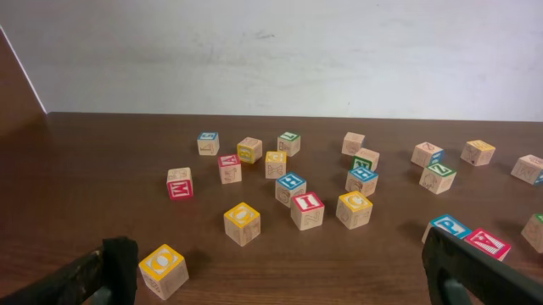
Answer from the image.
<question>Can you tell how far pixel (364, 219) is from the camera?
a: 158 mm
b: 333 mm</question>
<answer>b</answer>
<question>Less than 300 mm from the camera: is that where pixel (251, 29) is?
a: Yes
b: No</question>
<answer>b</answer>
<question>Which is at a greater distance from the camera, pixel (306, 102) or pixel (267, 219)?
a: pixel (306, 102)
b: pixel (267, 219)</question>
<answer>a</answer>
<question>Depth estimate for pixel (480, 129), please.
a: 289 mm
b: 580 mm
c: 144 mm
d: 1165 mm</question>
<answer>b</answer>
